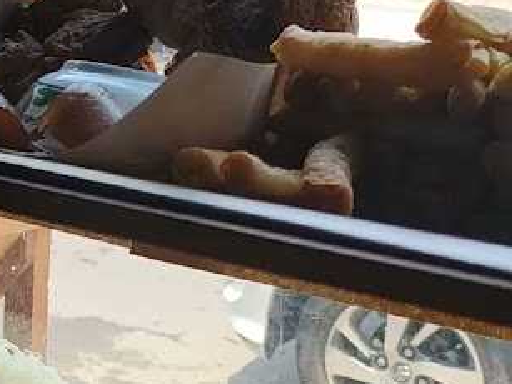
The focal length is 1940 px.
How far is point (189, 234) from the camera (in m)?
0.837
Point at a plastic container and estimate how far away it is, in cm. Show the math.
Location: (92, 79)
Opposite edges: (24, 97), (164, 77)
Apparent size = √((164 - 24)² + (97 - 77)²) = 141 px
True size ≈ 7.0 cm
Depth = focal length · true size / apparent size = 1940 · 7.0 / 141 = 96.3 cm
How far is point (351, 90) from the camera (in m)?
0.879
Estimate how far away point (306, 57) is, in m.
0.881
